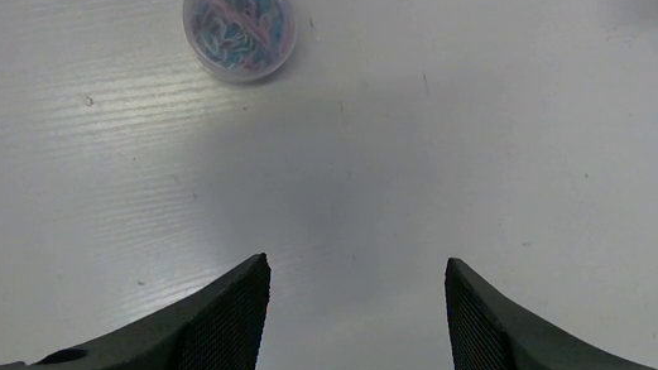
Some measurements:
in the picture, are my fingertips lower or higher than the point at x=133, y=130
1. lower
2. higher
1
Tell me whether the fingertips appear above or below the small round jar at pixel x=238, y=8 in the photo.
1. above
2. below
2
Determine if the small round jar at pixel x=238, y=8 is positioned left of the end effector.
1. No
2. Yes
2
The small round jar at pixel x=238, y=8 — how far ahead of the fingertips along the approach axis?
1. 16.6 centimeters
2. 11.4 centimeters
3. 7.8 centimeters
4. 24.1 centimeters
1
